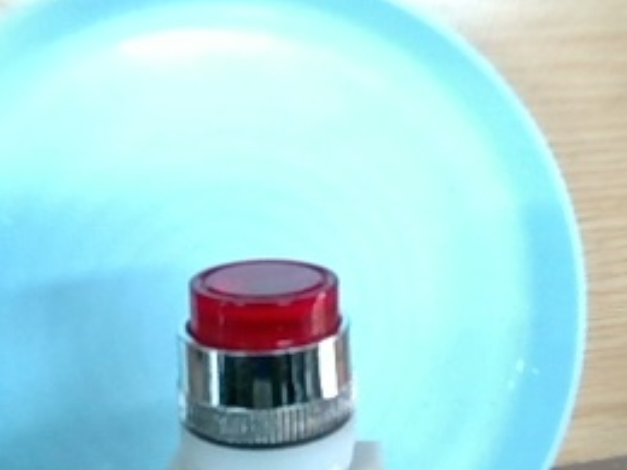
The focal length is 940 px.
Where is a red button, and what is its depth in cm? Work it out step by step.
Location: (271, 304)
Endpoints: (191, 306), (338, 306)
Apparent span = 338 - 191 = 147 px
Actual span ≈ 2.3 cm
Depth = focal length · actual span / apparent span = 940 · 2.3 / 147 = 14.7 cm
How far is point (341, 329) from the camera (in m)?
0.149
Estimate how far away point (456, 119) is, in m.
0.255
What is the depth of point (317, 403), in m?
0.143
